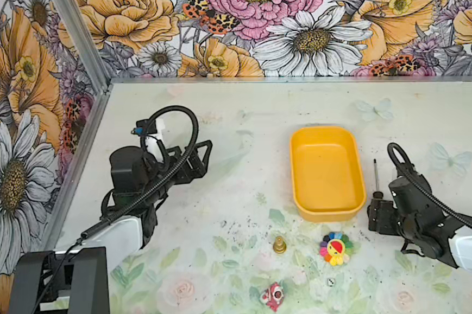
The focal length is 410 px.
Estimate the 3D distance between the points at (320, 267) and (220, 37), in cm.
66.5
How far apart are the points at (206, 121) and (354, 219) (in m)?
0.478
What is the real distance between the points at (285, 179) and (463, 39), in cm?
65.2
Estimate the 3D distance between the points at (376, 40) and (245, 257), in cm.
68.6
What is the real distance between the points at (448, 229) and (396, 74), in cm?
70.8
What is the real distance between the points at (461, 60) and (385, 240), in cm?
62.9
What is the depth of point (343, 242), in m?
0.897
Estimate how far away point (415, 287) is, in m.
0.857
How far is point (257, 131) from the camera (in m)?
1.111
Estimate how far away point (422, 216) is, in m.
0.707
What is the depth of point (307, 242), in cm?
92.0
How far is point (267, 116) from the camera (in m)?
1.149
